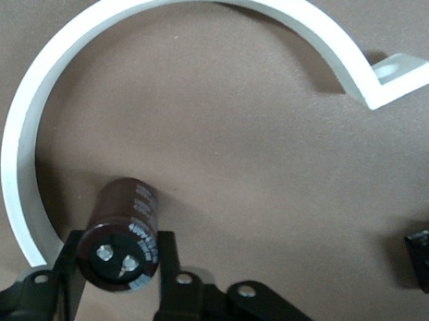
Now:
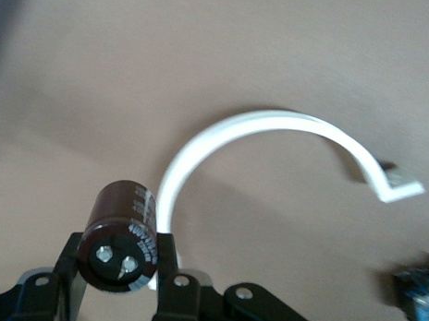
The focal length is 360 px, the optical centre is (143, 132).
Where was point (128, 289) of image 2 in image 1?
moved
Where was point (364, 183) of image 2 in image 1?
[340, 92]
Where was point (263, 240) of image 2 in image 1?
[197, 209]
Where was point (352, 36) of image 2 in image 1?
out of view
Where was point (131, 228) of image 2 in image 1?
moved
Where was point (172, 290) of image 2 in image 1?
on the gripper
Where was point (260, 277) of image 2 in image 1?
[202, 268]
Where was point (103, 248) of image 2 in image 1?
moved
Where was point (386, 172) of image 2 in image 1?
[371, 66]
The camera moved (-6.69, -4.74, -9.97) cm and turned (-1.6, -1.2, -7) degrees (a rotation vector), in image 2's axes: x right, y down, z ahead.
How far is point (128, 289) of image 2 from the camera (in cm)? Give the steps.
Match in image 1: it moved, so can't triangulate
Estimated depth: about 13.3 cm
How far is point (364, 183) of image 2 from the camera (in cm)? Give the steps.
Match in image 1: (340, 92)
Lens distortion: small
With the camera's turn undone = (340, 92) rotated by (1.6, 1.2, 7) degrees = (355, 106)
Disparity in y = 106 - 183 = -77 px
Pixels from centre = 106 - 132 = -26 px
Depth = (focal length * move down - pixels from centre * move ahead) / disparity = (360 * (-4.74) - (-26) * (-9.97)) / (-77) = (-1706.4 - 259.22) / (-77) = -1965.62 / (-77) = 25.5 cm
